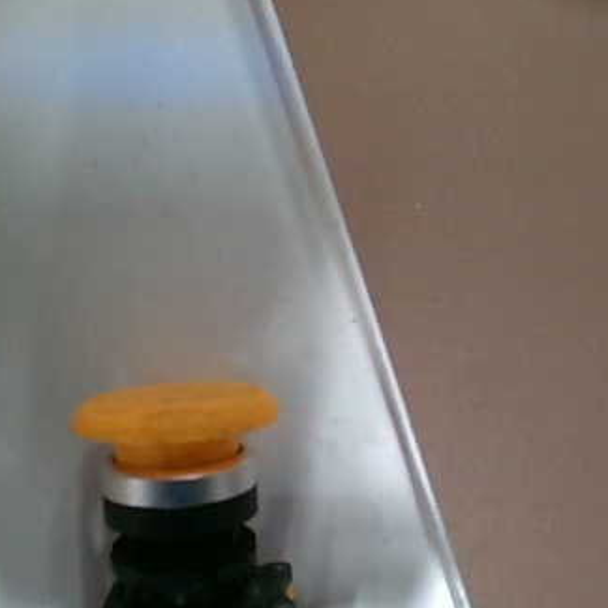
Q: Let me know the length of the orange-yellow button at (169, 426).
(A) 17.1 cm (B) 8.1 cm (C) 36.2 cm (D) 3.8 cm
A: D
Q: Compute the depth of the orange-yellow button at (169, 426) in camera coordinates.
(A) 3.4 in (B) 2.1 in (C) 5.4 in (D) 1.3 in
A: C
